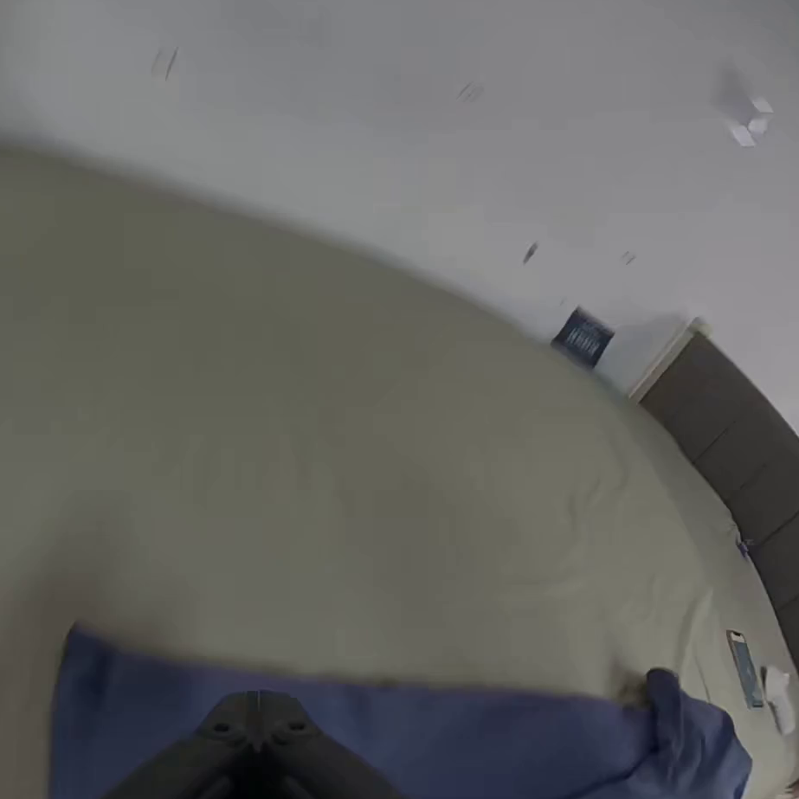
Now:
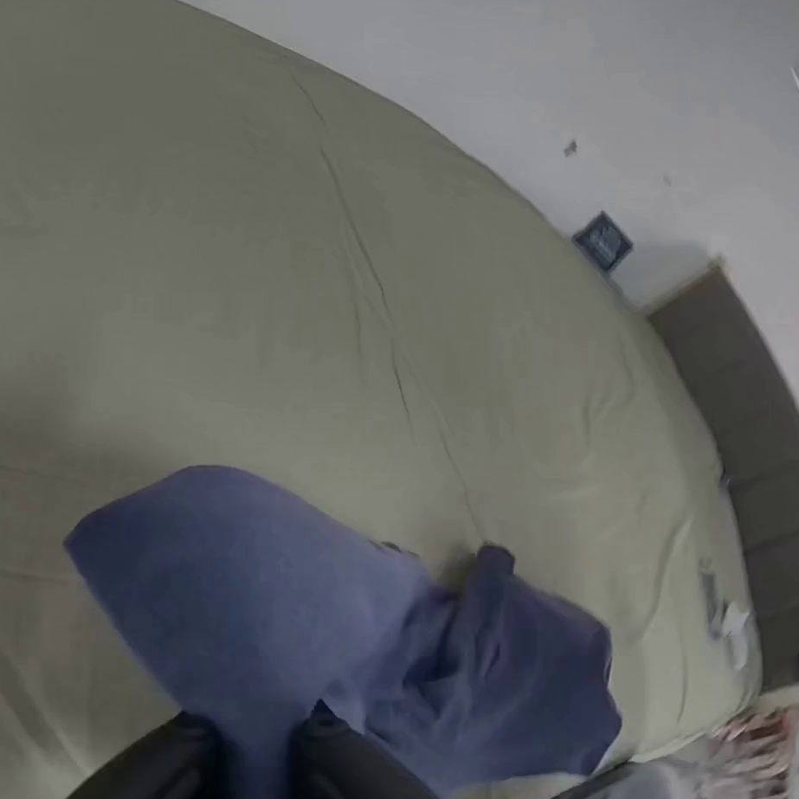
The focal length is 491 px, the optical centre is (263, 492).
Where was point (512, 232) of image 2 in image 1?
[486, 344]
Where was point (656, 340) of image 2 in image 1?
[651, 421]
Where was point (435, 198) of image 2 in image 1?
[406, 322]
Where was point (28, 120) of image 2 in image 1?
[16, 276]
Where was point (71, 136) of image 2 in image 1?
[54, 290]
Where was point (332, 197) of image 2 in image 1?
[302, 334]
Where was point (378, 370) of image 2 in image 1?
[351, 494]
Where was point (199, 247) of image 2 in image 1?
[171, 390]
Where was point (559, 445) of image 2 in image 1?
[551, 544]
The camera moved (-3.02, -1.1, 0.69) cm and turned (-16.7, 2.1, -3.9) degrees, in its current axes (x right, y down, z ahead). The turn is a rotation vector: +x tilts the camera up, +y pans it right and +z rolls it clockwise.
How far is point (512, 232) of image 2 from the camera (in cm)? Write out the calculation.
Same point in image 1: (486, 344)
Lens distortion: too large to triangulate
Depth: about 71.4 cm
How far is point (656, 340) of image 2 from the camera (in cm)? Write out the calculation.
Same point in image 1: (651, 421)
Lens distortion: too large to triangulate
Depth: about 102.2 cm
